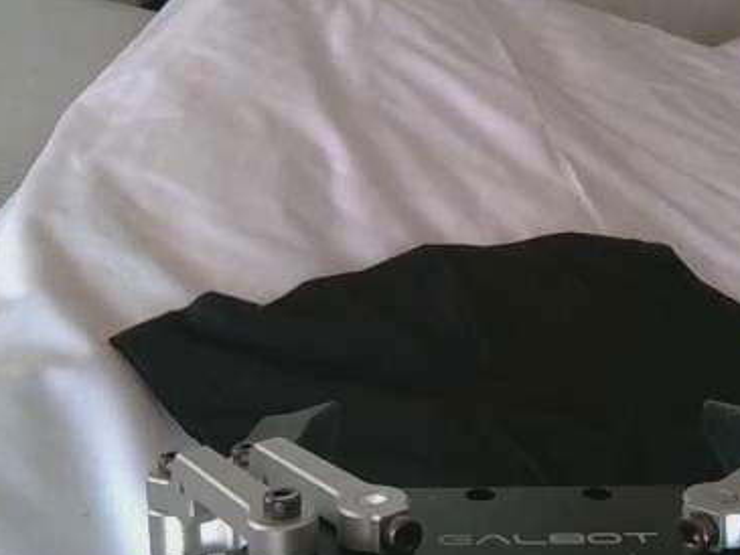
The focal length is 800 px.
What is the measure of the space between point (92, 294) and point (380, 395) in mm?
156

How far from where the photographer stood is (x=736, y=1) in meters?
3.37

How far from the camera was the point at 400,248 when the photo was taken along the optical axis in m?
0.52

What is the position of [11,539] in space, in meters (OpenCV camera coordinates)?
(-0.117, 0.087, 0.287)

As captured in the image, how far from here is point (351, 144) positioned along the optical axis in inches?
24.97

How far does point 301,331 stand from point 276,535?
28.1cm

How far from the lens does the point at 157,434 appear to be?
0.35 meters

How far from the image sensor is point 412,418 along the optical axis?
0.37m

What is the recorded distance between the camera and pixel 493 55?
92.5 centimetres

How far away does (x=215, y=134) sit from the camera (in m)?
0.61

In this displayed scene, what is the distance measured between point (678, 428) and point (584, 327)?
0.09m

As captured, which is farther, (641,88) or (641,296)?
(641,88)

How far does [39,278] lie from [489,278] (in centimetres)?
25.1

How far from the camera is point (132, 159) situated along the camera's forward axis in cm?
56.3

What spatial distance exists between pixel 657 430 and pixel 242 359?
217mm

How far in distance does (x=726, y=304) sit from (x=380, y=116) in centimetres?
34.7

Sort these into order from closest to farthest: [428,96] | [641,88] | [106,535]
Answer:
[106,535], [428,96], [641,88]

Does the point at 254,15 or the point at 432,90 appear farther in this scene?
the point at 254,15

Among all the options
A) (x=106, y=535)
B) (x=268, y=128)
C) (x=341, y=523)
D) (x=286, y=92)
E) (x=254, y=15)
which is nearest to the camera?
(x=341, y=523)

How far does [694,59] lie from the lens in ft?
4.32

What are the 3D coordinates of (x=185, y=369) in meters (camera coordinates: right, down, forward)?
(-0.081, 0.041, 0.375)

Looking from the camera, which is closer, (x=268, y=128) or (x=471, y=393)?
(x=471, y=393)

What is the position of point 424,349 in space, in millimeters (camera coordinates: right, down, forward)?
(30, 38, 426)
